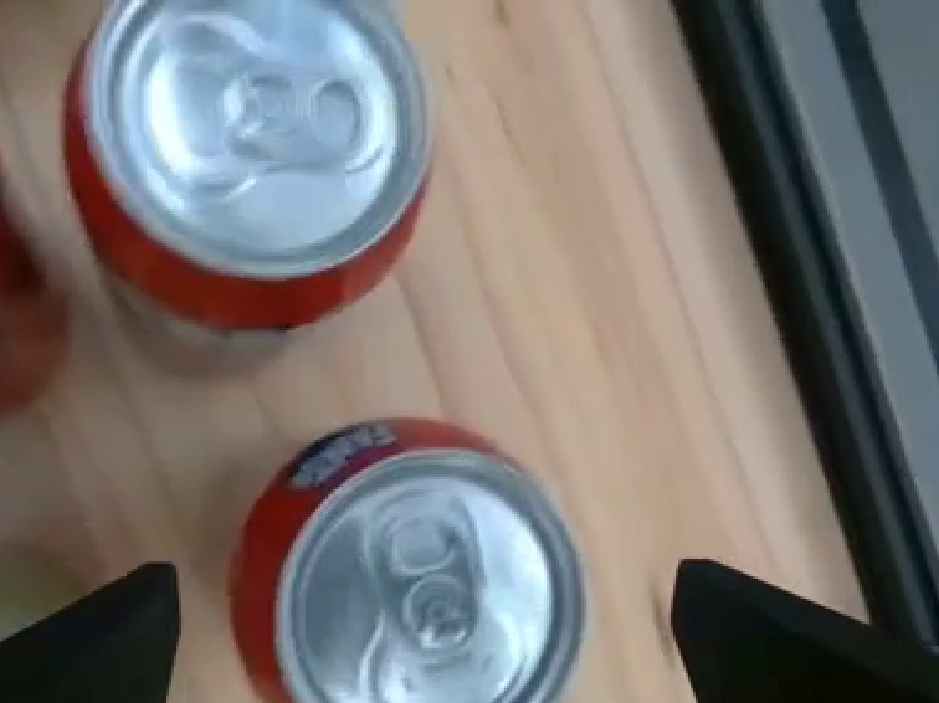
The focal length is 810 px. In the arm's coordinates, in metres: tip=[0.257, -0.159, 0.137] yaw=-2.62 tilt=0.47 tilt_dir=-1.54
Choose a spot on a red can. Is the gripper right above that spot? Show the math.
Red can: at (411, 592)
Spot straight below the gripper: (398, 575)
Offset right in the picture ~ 0.002 m
Offset up in the picture ~ -0.002 m
Picture right, in the arm's axes = (cos(yaw), sin(yaw)) = (cos(-2.62), sin(-2.62)) = (-0.867, -0.498)
Picture up, in the arm's axes = (-sin(yaw), cos(yaw)) = (0.498, -0.867)
Move = offset right * picture right + offset up * picture up = 0.002 * (-0.867, -0.498) + (-0.002) * (0.498, -0.867) = (-0.003, 0.001) m
New position = tip + move = (0.257, -0.159) + (-0.003, 0.001) = (0.254, -0.158) m
Length of the move = sqrt((-0.003)**2 + 0.001**2) = 0.003 m
Lined up (within 0.02 m)? 0.003 < 0.02, so yes
